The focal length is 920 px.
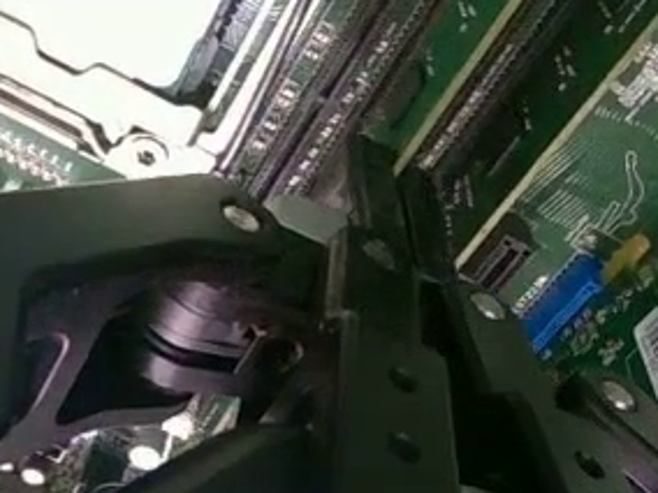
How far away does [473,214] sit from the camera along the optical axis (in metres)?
0.165

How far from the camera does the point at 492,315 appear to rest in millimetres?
126

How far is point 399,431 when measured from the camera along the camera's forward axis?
85 millimetres

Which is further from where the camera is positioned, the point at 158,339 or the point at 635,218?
the point at 635,218

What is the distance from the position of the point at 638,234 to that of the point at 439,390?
0.337 feet

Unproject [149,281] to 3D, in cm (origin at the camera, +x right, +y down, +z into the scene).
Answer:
(-2.0, 0.4, 10.1)

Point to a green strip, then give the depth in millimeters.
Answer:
(487, 3), 156 millimeters

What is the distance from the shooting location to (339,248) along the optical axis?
0.121 m

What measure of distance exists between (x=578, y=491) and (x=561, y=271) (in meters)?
0.112

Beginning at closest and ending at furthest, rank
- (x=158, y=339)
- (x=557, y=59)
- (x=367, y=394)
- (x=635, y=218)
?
(x=367, y=394) < (x=158, y=339) < (x=557, y=59) < (x=635, y=218)

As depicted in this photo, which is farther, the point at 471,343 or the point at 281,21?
the point at 281,21

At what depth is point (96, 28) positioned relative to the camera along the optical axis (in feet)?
0.544

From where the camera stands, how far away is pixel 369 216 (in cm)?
13.5

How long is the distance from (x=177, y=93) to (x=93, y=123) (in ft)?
0.063

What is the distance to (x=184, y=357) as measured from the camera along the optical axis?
109mm

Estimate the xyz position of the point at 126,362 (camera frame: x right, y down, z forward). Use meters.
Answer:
(-0.024, 0.014, 0.107)

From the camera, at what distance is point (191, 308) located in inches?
4.30
